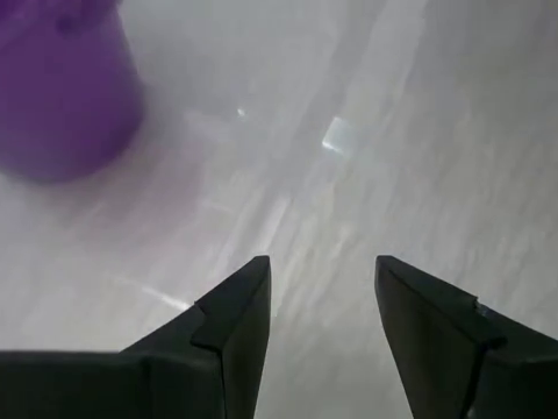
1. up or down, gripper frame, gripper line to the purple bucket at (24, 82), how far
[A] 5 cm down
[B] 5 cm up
[B] 5 cm up
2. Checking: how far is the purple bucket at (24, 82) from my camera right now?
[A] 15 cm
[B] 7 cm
[A] 15 cm
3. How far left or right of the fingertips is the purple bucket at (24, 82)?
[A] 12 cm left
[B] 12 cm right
[A] 12 cm left
